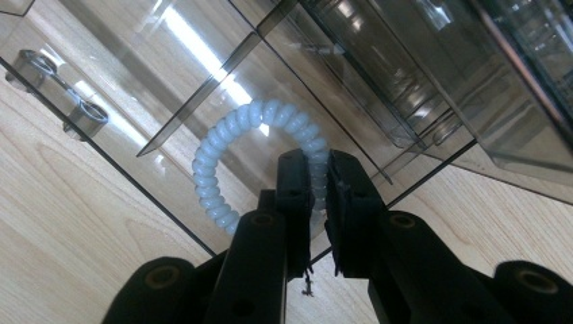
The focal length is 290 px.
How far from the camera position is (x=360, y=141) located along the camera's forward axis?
0.157 metres

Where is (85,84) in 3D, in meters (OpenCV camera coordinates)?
(-0.099, -0.038, 0.144)

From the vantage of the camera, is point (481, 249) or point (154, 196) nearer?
point (154, 196)

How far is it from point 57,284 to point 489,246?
25.4 centimetres

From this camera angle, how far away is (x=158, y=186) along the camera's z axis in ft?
0.367

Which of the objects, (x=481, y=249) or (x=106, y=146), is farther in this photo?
(x=481, y=249)

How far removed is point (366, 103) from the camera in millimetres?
153

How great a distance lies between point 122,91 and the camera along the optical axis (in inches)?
5.76

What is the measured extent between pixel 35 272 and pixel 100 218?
0.168 ft

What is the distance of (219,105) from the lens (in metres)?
0.150

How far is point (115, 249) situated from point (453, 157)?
0.173 meters

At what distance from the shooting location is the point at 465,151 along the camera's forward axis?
94 millimetres

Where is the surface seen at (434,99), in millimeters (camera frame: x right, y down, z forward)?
(77, -33, 152)

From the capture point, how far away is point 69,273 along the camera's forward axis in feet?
0.547

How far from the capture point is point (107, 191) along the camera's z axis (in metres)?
0.158

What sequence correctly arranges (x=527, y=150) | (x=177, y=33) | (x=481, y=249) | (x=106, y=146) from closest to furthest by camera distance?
1. (x=527, y=150)
2. (x=106, y=146)
3. (x=177, y=33)
4. (x=481, y=249)

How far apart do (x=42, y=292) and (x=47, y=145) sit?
3.45 inches

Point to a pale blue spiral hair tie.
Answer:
(233, 120)
